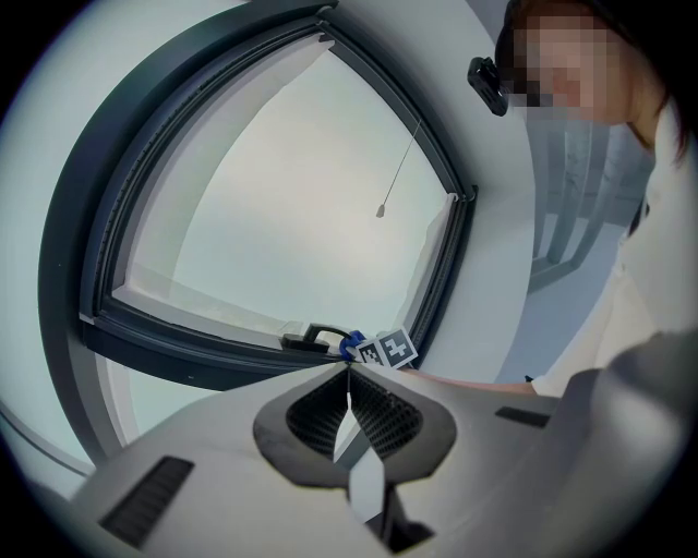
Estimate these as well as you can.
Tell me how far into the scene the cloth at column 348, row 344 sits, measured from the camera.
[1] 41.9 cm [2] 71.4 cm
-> 1
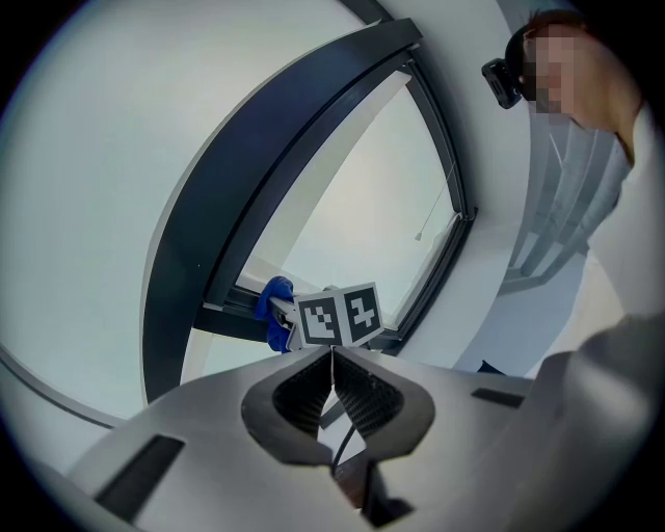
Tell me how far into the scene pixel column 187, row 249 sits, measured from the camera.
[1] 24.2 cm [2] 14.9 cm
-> 2
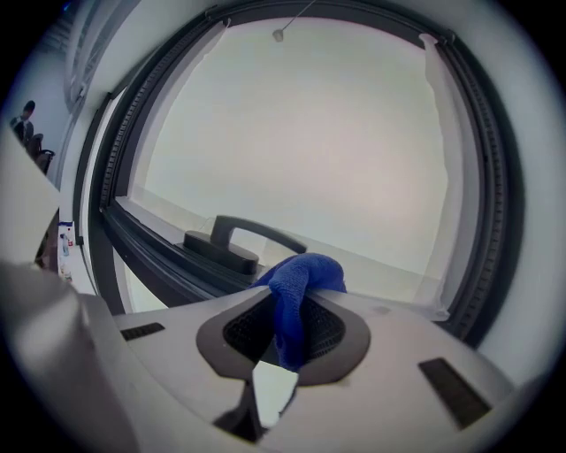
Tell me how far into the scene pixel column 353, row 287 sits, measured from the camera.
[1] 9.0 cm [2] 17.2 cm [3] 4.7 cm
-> 2
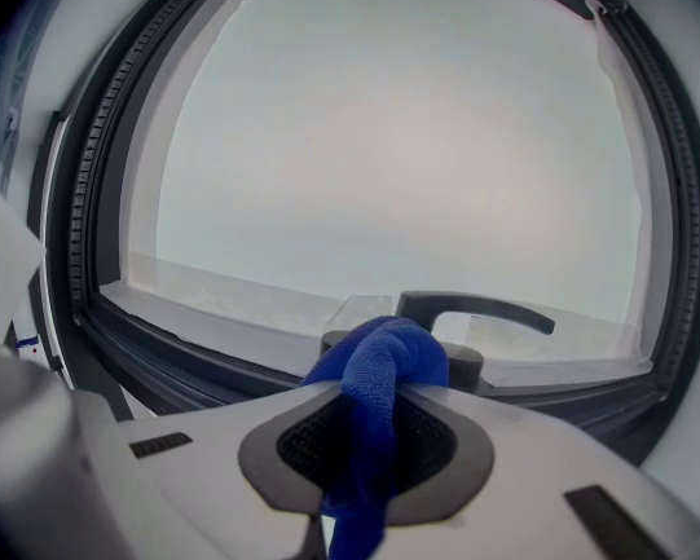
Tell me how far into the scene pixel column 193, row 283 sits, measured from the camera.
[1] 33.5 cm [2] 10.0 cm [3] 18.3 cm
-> 3
